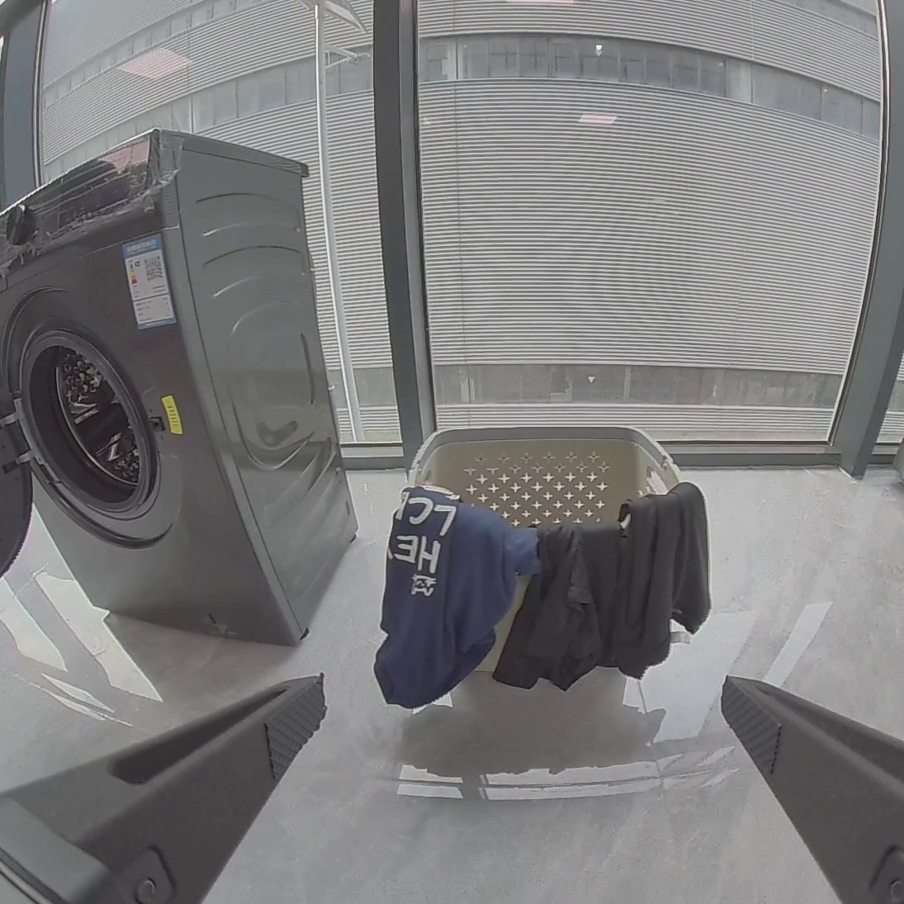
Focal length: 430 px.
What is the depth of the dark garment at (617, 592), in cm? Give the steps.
Real size: about 27.8 cm
Opposite edges: (512, 625), (708, 565)
Size in pixels = sqrt((708 - 512)^2 + (625 - 565)^2) = 205 px
Distance = focal length * real size / size in pixels = 430 * 27.8 / 205 = 58.3 cm
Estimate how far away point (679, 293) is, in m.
1.17
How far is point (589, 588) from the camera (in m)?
0.54
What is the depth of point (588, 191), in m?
1.04
